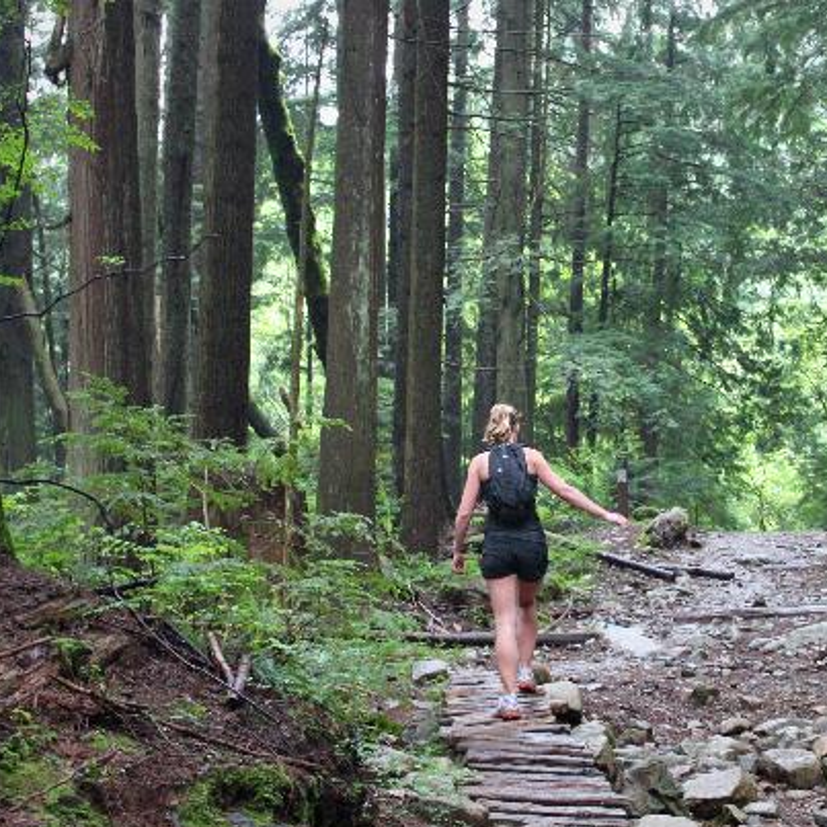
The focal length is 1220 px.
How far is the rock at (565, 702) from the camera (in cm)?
837.1
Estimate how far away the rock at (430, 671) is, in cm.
940.2
